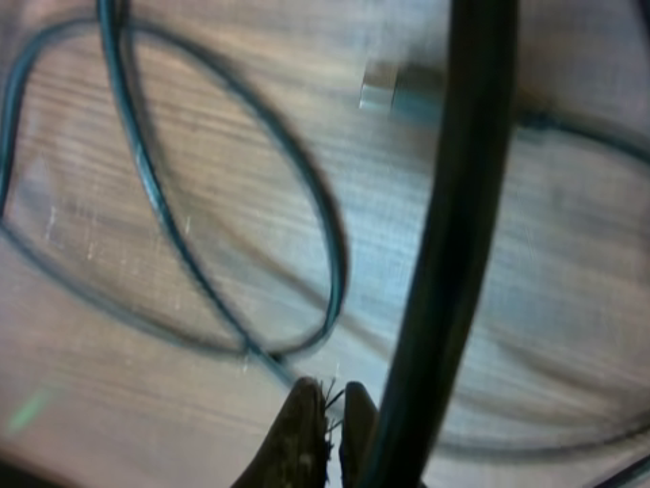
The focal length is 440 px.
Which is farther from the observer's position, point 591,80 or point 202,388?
point 202,388

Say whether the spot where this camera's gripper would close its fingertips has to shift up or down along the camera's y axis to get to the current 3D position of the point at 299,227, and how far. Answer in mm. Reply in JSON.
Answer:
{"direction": "up", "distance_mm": 40}

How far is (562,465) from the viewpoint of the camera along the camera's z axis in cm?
15.9

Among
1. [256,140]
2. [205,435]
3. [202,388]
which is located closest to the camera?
[256,140]

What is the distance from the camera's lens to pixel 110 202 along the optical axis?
162 mm

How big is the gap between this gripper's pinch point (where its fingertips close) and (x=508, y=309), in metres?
0.065

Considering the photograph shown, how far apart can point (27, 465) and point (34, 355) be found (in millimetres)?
174

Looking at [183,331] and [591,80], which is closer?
[591,80]

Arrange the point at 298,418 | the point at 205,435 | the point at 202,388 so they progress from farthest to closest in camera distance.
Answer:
the point at 205,435, the point at 202,388, the point at 298,418

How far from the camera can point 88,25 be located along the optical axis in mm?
125

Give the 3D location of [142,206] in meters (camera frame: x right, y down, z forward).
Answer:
(-0.064, -0.013, 0.157)

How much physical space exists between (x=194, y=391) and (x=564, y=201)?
0.595 ft

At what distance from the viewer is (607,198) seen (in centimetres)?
10.4

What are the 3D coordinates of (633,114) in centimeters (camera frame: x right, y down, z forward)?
(6.7, -2.8, 9.3)

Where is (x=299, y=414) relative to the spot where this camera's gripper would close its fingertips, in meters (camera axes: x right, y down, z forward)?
(-0.007, -0.005, -0.019)

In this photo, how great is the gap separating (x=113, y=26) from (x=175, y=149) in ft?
0.121

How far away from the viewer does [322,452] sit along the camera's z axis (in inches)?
2.59

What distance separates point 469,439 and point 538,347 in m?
0.056

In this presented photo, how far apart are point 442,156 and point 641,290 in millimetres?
65

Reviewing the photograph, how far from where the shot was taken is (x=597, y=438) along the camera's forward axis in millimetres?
146

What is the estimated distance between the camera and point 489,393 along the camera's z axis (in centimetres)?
15.1

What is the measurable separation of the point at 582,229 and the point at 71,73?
0.155 m

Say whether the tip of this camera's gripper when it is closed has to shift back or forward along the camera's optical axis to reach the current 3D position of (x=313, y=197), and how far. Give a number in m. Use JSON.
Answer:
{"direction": "forward", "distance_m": 0.037}

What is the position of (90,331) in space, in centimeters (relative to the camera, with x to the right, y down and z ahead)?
(-11.3, 4.2, 21.5)

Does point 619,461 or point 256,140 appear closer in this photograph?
point 256,140

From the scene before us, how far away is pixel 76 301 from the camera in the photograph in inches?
8.06

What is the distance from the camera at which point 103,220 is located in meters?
0.168
